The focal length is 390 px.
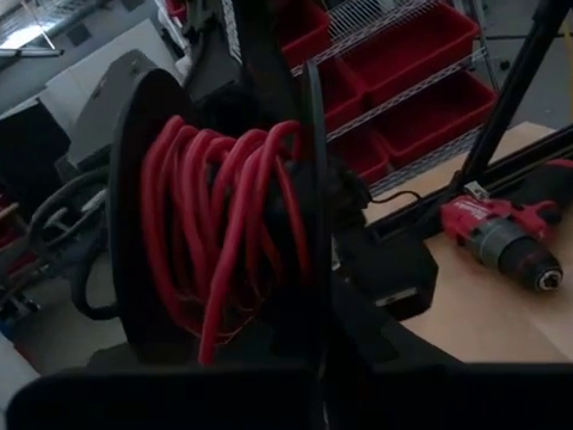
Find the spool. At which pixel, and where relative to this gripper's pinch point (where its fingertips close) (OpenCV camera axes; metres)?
[156, 227], offset (-0.042, -0.017, -0.012)

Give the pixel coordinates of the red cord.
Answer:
(221, 227)

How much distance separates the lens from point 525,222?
1.334 ft

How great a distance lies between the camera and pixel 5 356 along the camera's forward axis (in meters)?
2.00

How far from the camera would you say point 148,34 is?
4.50 m

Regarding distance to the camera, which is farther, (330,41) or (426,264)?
(330,41)

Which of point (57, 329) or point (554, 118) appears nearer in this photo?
point (554, 118)

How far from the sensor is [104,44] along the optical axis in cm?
464.5

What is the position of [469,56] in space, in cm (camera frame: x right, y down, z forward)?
(84.0, -72.5, 177.5)

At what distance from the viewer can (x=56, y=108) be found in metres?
4.41

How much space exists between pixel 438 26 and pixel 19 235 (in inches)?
147.68

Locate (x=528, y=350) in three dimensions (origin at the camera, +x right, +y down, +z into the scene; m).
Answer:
(0.211, 0.118, 0.335)

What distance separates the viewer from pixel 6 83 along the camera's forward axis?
4565mm

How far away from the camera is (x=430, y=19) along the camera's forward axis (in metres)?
1.85

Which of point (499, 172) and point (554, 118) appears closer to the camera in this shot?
point (499, 172)

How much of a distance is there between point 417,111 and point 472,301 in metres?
1.69

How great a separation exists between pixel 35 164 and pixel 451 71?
3816 millimetres

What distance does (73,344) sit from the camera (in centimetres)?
272.0

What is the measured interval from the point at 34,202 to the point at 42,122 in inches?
39.56
